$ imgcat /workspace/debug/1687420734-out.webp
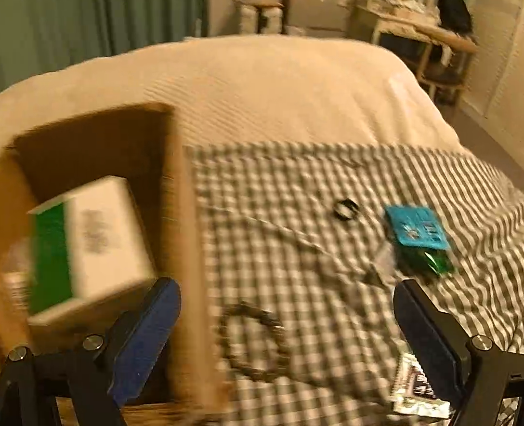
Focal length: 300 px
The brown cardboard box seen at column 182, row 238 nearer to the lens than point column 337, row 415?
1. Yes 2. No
1
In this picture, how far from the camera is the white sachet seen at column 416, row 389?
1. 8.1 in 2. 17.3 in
1
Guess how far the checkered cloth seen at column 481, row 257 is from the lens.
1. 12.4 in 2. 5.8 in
1
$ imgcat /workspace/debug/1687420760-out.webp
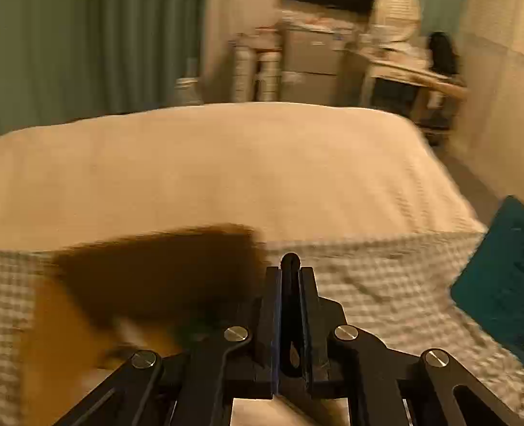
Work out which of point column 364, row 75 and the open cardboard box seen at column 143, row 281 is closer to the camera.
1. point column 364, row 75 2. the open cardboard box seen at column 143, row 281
2
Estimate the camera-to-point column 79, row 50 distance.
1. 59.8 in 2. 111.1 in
1
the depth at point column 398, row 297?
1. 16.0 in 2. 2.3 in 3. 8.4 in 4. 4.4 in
1
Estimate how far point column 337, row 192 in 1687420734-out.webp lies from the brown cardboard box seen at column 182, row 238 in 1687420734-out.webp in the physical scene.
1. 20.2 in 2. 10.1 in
2
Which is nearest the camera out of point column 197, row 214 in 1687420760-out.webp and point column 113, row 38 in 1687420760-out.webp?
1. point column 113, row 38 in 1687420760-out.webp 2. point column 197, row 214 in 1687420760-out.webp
2
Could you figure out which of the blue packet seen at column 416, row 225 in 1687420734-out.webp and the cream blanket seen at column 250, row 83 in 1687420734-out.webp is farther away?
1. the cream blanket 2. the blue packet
1
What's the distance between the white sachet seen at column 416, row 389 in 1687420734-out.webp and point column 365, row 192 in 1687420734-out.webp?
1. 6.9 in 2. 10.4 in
2
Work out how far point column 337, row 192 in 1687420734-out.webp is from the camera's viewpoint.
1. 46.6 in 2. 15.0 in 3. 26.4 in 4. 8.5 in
2
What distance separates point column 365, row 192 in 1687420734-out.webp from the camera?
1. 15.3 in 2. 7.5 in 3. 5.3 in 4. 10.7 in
1
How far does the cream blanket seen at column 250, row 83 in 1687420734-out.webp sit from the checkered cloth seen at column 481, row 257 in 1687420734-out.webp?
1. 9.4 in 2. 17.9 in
2
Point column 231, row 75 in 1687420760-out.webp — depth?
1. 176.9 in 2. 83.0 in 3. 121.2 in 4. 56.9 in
2
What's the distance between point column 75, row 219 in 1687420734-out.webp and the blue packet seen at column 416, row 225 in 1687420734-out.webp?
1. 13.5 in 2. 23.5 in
1
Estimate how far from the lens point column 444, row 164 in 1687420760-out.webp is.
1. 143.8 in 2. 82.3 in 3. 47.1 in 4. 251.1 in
2
